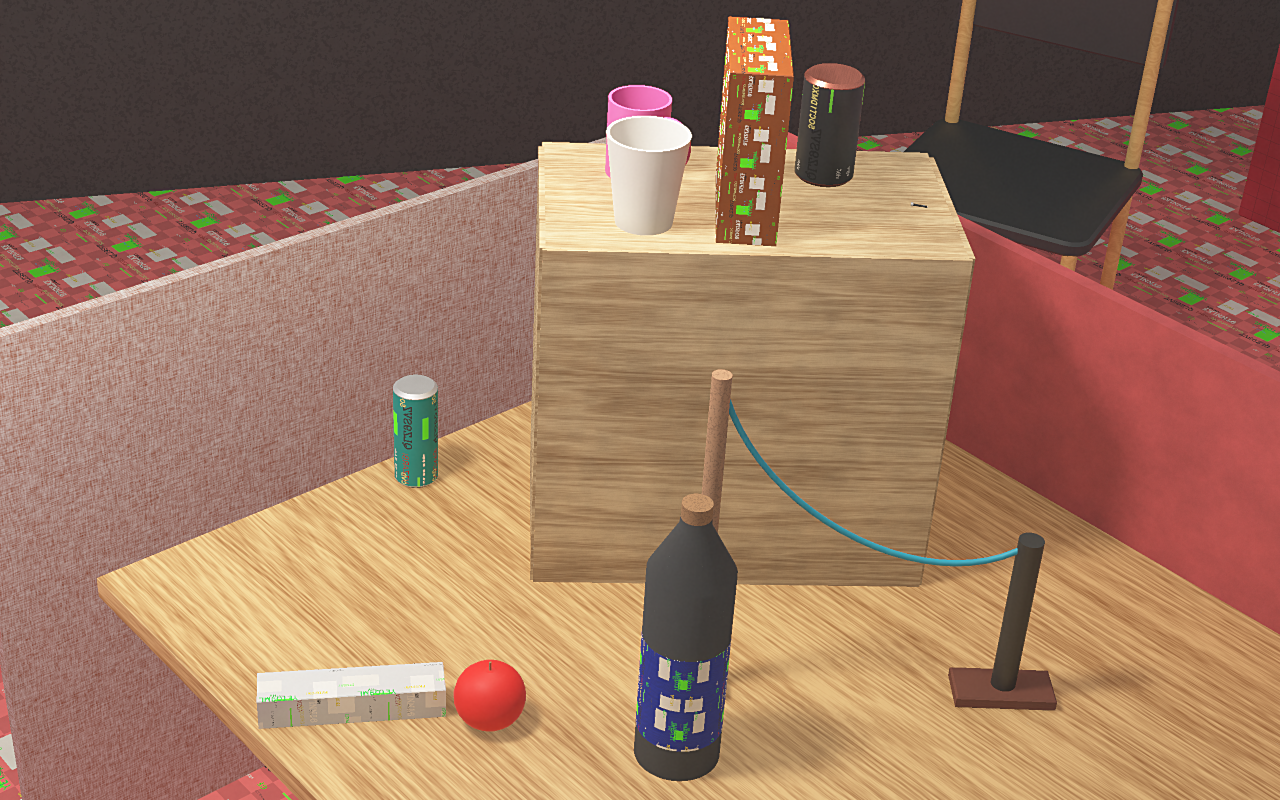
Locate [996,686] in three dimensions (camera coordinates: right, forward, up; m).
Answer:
(0.380, 2.049, -0.305)

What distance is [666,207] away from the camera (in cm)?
198.8

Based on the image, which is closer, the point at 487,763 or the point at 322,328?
the point at 487,763

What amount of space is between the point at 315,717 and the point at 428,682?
0.392ft

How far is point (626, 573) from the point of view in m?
2.19

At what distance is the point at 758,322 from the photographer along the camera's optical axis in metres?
2.02

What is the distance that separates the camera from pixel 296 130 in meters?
4.53

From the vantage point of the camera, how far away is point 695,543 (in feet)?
5.91

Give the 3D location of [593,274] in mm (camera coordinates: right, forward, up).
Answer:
(-48, 1980, 129)

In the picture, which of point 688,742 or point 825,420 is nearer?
point 688,742

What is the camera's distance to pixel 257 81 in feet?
14.56

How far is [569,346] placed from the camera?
2025 mm

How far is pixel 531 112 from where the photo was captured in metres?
4.68

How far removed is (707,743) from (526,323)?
1.09 metres

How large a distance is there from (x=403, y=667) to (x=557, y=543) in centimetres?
25.4

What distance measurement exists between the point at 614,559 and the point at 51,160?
2.68m

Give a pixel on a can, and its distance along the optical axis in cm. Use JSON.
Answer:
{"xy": [829, 124], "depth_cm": 207.8}

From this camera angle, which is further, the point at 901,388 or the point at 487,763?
the point at 901,388

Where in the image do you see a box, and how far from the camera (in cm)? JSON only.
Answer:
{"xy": [753, 131], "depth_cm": 192.7}
